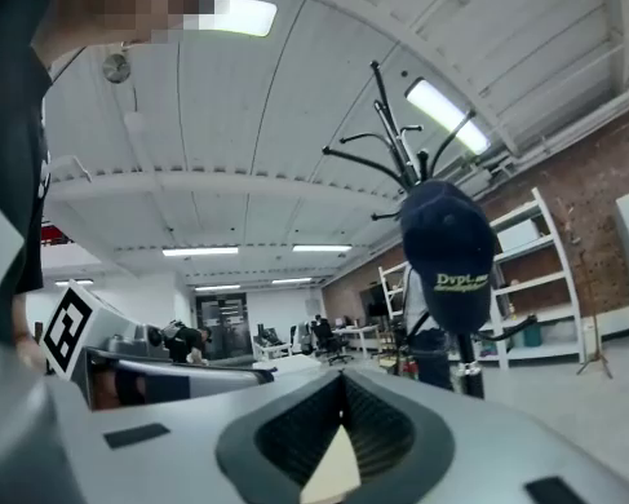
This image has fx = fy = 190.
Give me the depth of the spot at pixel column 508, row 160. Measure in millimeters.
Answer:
1728
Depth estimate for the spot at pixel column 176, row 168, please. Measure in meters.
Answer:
1.949
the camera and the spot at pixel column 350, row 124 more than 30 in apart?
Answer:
Yep.
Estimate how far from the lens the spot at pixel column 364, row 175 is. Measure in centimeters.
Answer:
255.3
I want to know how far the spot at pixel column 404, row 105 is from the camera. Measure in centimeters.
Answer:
155.4
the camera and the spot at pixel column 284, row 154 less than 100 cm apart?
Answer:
Nope.
